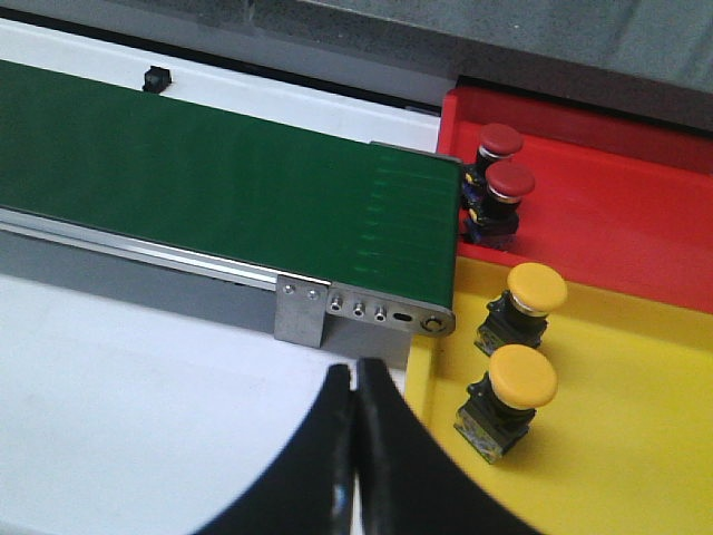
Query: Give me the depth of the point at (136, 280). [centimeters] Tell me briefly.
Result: Measured from the camera, the point at (136, 280) is 40.5 centimeters away.
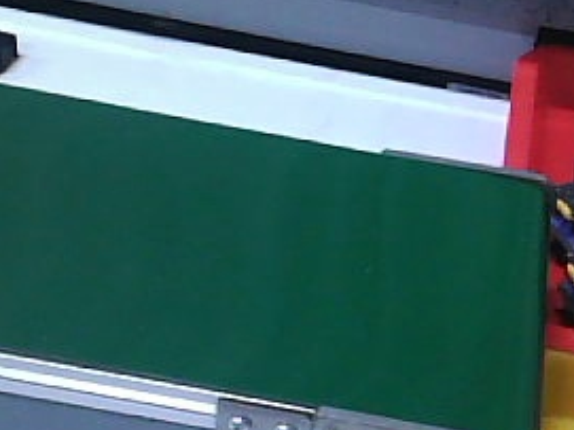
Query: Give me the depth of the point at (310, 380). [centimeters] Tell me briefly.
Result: Measured from the camera, the point at (310, 380) is 35.8 centimeters away.
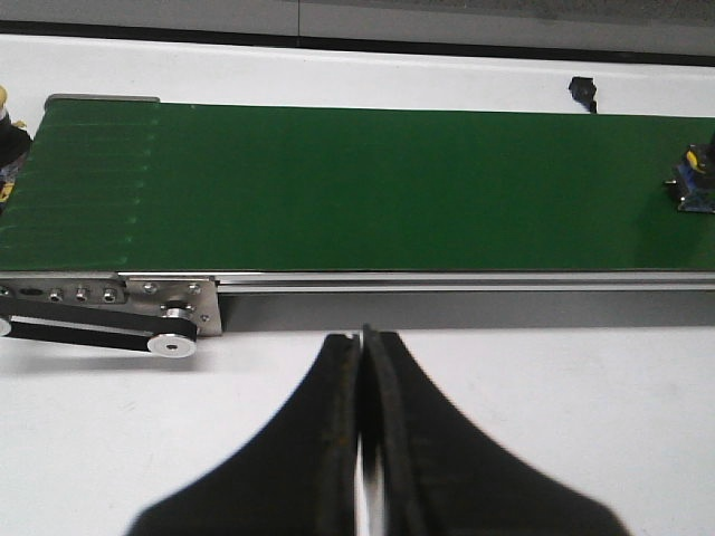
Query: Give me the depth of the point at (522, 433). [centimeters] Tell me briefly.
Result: Measured from the camera, the point at (522, 433) is 34.3 centimeters away.
